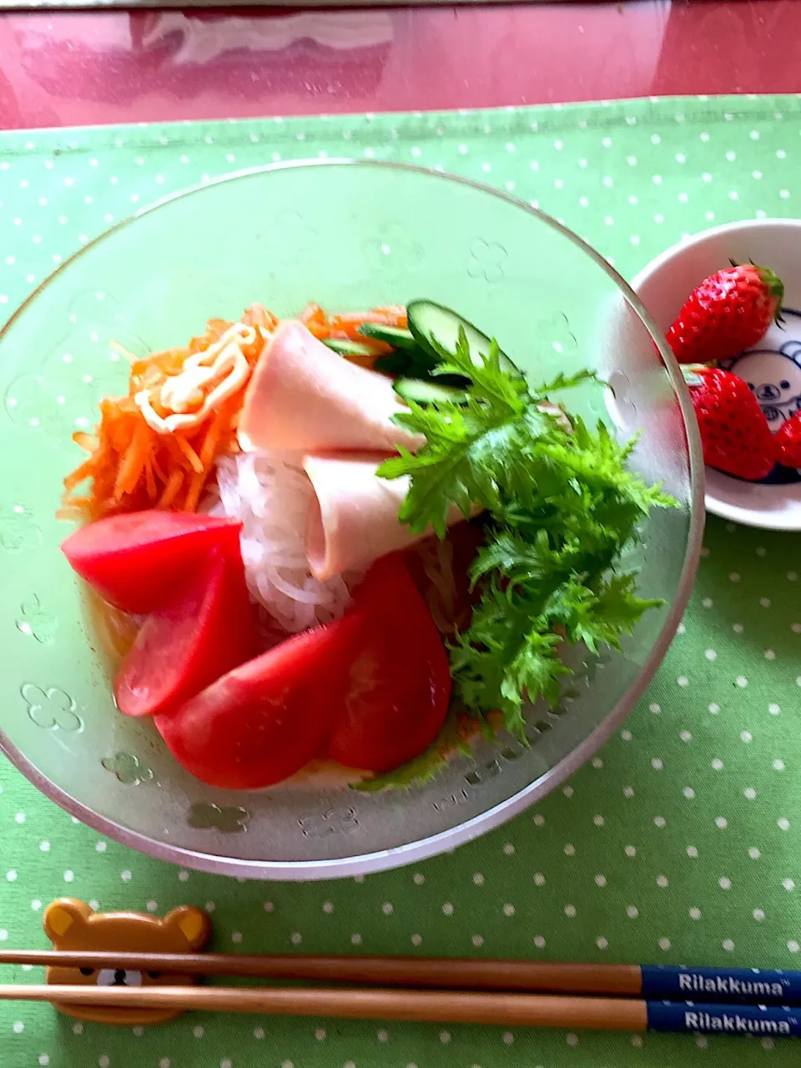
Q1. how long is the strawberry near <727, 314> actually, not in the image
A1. 3.7 cm

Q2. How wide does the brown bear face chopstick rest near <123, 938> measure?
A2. 3.7 cm

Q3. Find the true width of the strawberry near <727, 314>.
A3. 2.3 cm

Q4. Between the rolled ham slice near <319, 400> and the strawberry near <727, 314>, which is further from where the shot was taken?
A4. the strawberry

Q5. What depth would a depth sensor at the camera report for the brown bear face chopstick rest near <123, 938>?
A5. 31.4 cm

